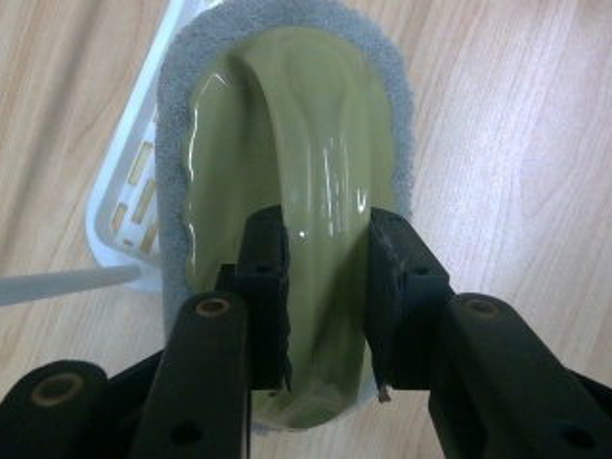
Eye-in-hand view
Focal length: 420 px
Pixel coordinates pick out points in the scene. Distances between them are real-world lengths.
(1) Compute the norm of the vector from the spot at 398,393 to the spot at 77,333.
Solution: Close to 16.5 cm.
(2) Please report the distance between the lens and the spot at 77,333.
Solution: Roughly 20.9 cm.
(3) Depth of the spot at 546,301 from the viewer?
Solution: Estimated at 19.8 cm.
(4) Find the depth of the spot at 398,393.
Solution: Roughly 20.1 cm.
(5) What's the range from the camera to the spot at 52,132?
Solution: Estimated at 20.9 cm.
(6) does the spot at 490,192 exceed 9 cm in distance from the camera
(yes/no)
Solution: yes
